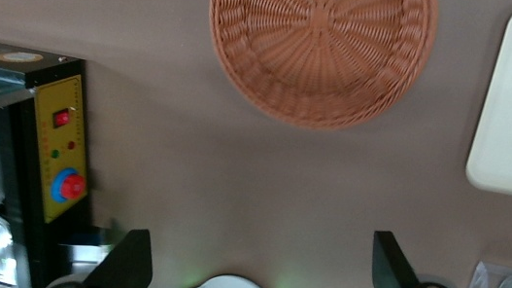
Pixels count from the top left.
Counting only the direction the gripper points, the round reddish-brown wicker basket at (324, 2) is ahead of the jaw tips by 38 centimeters.
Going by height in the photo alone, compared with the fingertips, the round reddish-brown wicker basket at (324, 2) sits higher.
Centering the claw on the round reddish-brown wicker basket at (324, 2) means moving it 6 centimeters right and 15 centimeters up.
